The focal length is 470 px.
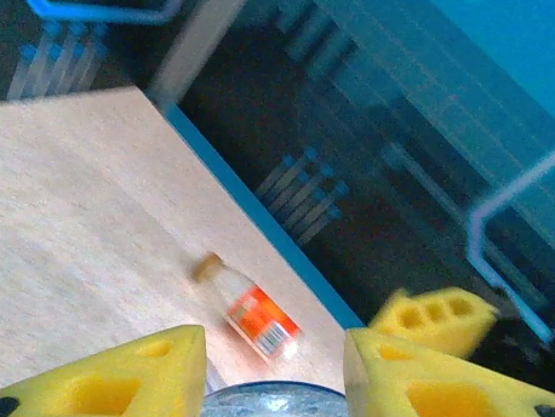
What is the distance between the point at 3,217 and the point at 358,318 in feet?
1.783

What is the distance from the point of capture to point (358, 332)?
8.5cm

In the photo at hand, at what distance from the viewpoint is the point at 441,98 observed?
0.624m

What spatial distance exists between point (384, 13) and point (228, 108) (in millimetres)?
304

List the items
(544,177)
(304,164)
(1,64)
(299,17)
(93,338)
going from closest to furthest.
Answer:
1. (93,338)
2. (1,64)
3. (544,177)
4. (299,17)
5. (304,164)

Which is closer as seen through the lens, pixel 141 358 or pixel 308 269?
pixel 141 358

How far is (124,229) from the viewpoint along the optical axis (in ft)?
1.968

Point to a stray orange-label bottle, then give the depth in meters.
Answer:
(250, 318), 0.581 meters

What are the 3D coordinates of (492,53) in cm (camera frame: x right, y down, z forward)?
(26.8, -19.2, 57.8)

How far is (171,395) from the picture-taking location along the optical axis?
0.067 meters

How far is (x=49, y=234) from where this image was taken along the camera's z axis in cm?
53.1

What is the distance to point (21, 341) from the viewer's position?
447 mm

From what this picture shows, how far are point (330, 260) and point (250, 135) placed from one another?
0.247 meters

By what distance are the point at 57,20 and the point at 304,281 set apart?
513 mm

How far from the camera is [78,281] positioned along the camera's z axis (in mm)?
519

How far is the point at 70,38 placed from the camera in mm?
595

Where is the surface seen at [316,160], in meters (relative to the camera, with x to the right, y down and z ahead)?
(0.062, -0.076, 0.745)

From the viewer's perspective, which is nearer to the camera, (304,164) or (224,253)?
(224,253)
